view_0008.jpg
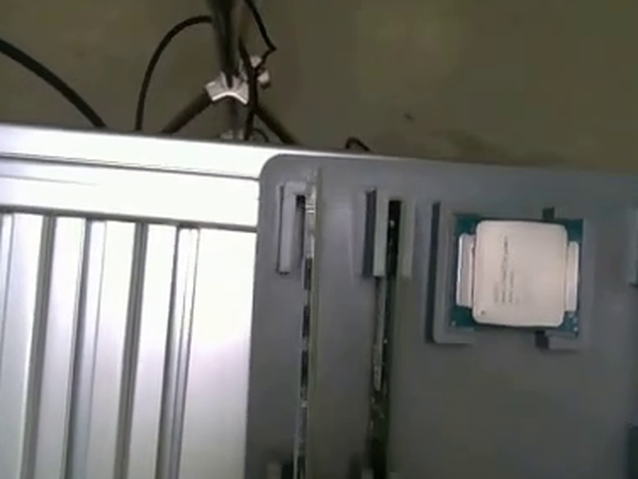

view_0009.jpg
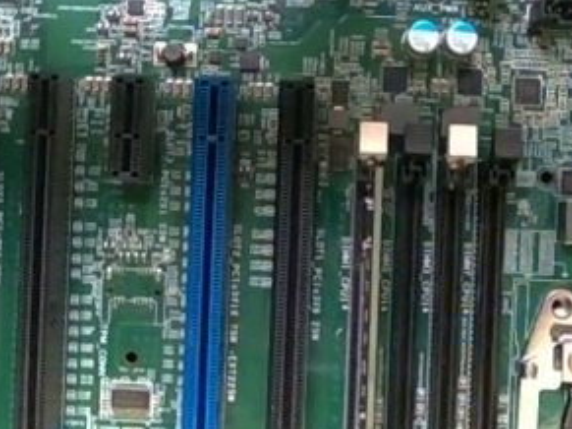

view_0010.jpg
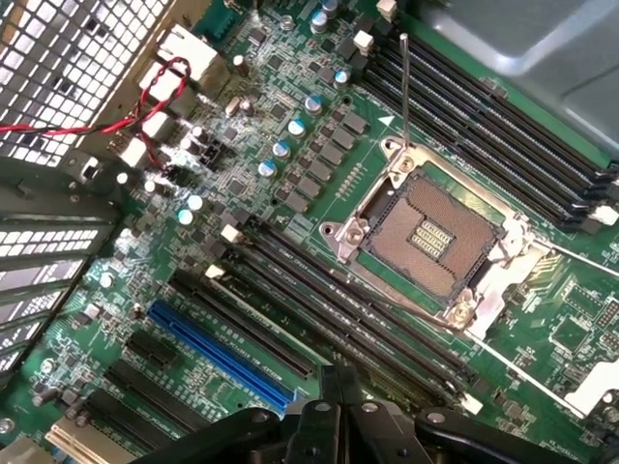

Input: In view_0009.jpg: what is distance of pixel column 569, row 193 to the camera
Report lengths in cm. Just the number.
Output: 19.1
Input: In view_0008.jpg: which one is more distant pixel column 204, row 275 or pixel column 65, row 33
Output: pixel column 65, row 33
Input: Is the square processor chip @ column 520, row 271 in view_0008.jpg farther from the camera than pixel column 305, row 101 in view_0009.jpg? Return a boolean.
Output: True
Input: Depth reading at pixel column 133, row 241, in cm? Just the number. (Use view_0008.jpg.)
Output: 28.2
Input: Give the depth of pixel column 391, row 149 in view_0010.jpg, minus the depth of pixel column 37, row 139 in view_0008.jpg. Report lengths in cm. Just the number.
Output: -7.6
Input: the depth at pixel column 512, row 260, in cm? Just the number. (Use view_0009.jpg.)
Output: 19.2
